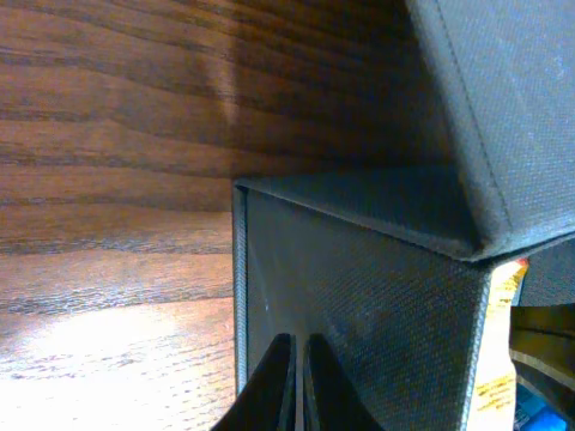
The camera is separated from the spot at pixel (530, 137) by 6 centimeters.
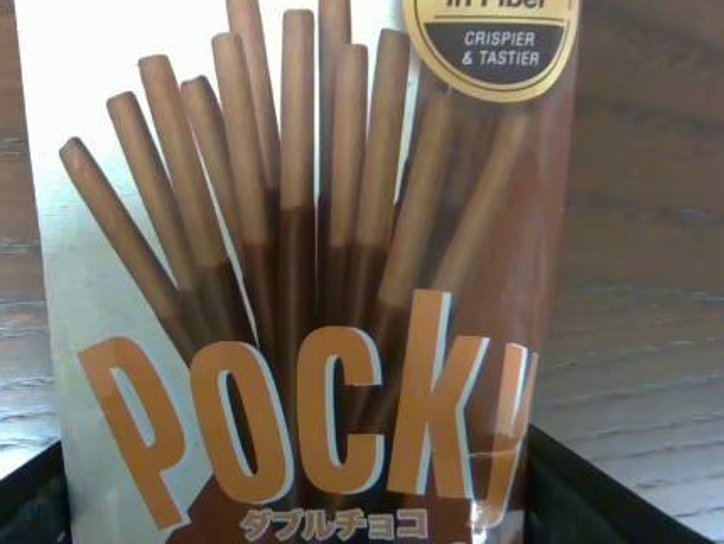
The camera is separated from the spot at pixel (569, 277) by 11 centimeters.
